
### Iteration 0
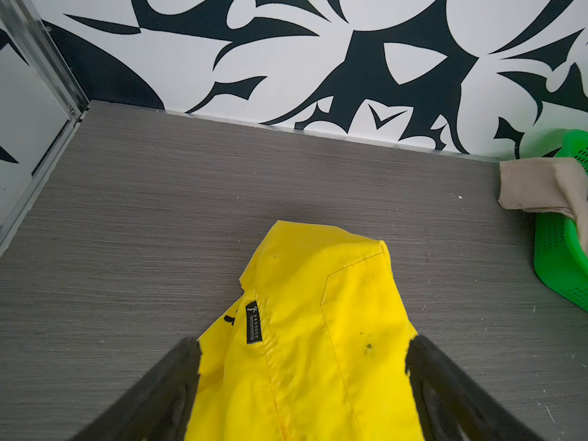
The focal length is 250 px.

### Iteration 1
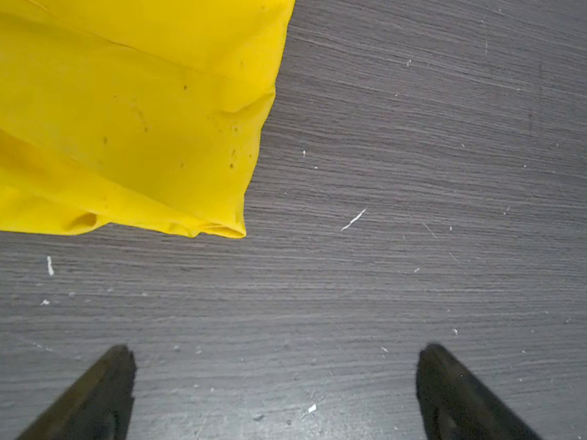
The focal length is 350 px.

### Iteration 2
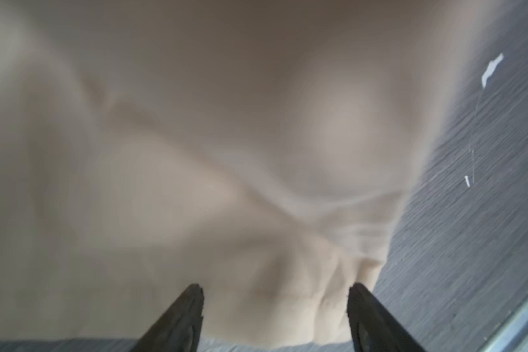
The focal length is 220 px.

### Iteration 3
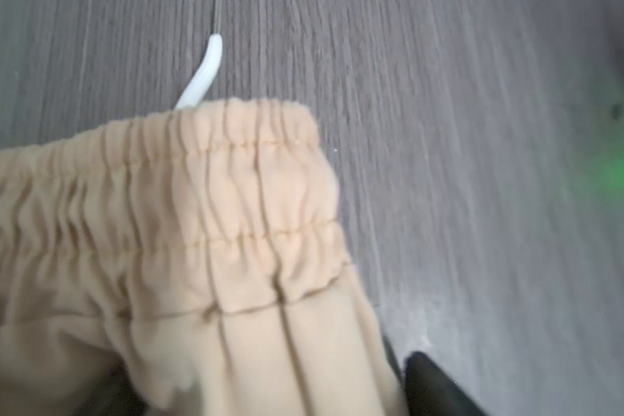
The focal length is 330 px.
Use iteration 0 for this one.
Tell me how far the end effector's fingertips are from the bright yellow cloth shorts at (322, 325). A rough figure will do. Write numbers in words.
one hundred thirty-seven millimetres
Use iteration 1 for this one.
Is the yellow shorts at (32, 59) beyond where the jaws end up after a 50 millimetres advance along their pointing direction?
yes
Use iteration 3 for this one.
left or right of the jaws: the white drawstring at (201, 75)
left
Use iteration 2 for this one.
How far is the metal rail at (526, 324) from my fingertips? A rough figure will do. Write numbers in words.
two hundred fifteen millimetres
